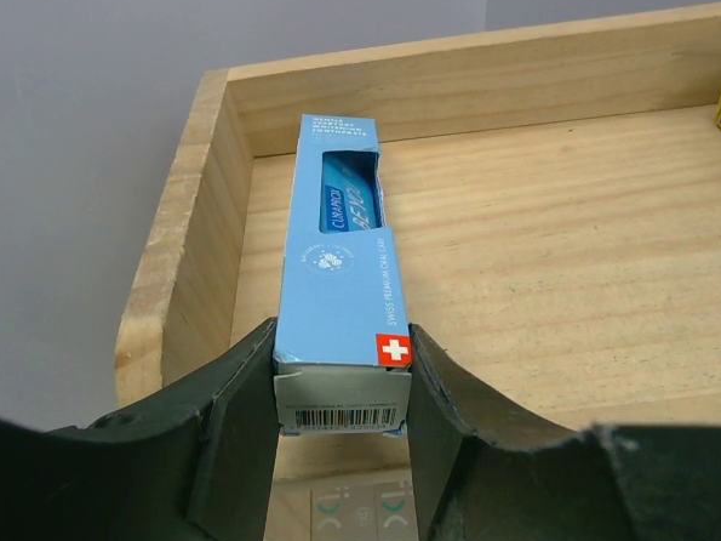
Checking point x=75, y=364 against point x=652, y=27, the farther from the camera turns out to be point x=75, y=364.
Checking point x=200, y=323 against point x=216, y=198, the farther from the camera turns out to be point x=216, y=198.
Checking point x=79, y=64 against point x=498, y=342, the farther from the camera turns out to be point x=79, y=64.
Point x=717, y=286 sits 19 cm from the camera.
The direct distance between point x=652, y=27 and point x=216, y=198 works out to 23 cm.
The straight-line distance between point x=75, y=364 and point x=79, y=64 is 28 cm.
